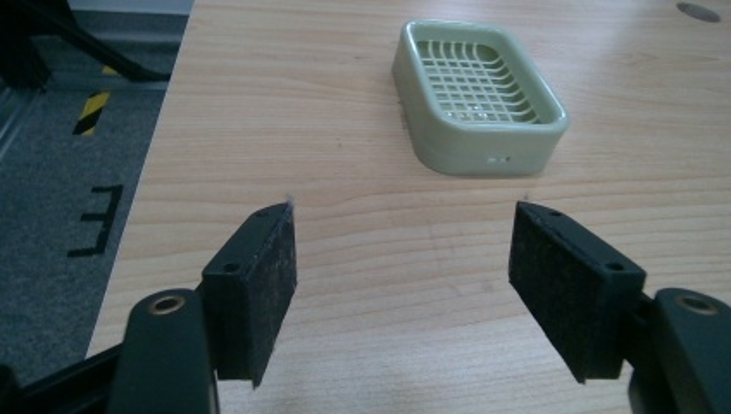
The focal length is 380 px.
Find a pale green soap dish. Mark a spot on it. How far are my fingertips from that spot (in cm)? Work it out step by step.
Where the fingertips would meet: pixel (397, 232), depth: about 11.4 cm
Pale green soap dish: pixel (478, 94), depth: about 24.6 cm
Ahead = object depth - fingertip depth = 24.6 - 11.4 = 13.2 cm
Right of the fingertips: about 6.5 cm
Down from the fingertips: about -8.2 cm
Distance = sqrt(ahead^2 + right^2 + down^2) = sqrt(13.2^2 + 6.5^2 + (-8.2)^2) = 16.8 cm
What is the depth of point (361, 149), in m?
0.22
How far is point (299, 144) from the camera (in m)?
0.22
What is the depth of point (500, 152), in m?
0.21
